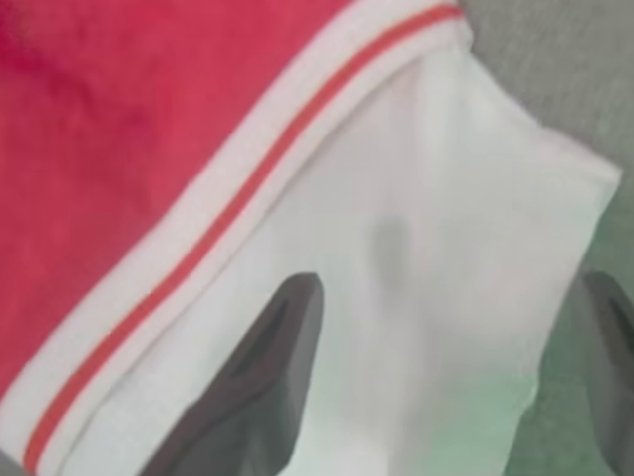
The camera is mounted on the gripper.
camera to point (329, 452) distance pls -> 15.0 centimetres
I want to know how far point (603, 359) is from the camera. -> 8.3 centimetres
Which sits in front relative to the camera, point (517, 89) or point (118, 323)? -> Point (517, 89)
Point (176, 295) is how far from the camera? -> 15.9 centimetres
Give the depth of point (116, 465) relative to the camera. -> 17.4 centimetres
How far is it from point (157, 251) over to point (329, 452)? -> 6.3 centimetres
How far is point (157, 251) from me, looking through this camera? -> 16.0 centimetres
